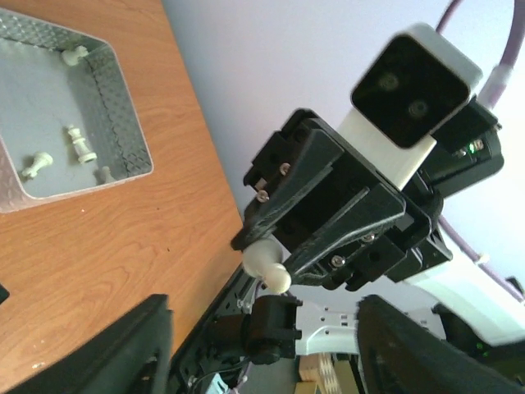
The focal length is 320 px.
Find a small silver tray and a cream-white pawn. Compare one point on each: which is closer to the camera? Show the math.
Small silver tray: at (47, 94), depth: about 35.1 cm
Cream-white pawn: at (43, 159), depth: about 31.3 cm
Comparison: 31.3 < 35.1
Closer: cream-white pawn
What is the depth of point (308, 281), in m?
0.159
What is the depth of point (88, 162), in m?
0.379
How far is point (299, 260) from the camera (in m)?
0.116
